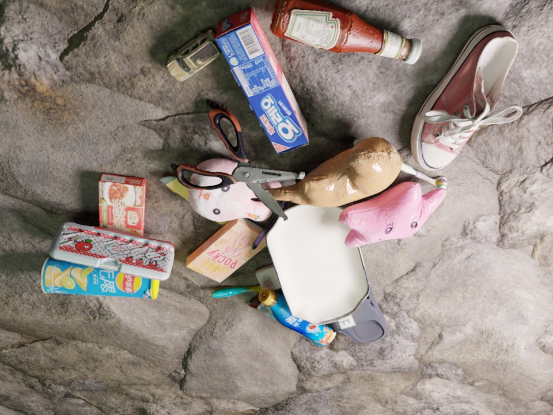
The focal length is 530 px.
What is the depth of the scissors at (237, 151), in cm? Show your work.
Opposite edges: (207, 101), (301, 179)
Physical span across the view ≈ 19.0 cm
Span in pixels = sqrt((301 - 207)^2 + (179 - 101)^2) = 122 px
Depth = focal length * physical span / span in pixels = 530 * 19.0 / 122 = 82.5 cm
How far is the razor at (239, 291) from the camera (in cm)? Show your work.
Opposite edges: (211, 294), (260, 287)
Physical span across the view ≈ 10.1 cm
Span in pixels = sqrt((260 - 211)^2 + (294 - 287)^2) = 49 px
Depth = focal length * physical span / span in pixels = 530 * 10.1 / 49 = 109.2 cm
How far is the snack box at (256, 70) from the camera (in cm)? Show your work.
Opposite edges: (230, 15), (294, 149)
Physical span across the view ≈ 21.4 cm
Span in pixels = sqrt((294 - 230)^2 + (149 - 15)^2) = 148 px
Depth = focal length * physical span / span in pixels = 530 * 21.4 / 148 = 76.6 cm
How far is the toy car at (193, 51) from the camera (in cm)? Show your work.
Opposite edges: (167, 69), (215, 34)
Physical span across the view ≈ 8.4 cm
Span in pixels = sqrt((215 - 167)^2 + (69 - 34)^2) = 59 px
Depth = focal length * physical span / span in pixels = 530 * 8.4 / 59 = 75.5 cm
